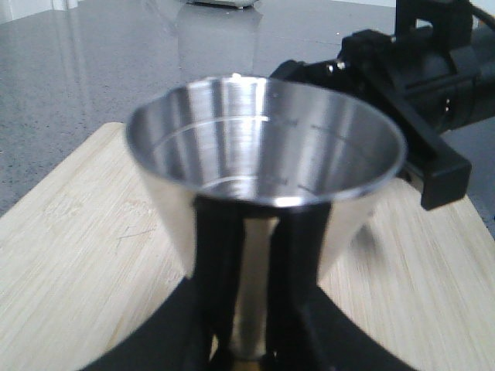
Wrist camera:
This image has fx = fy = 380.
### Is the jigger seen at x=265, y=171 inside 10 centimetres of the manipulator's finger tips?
Yes.

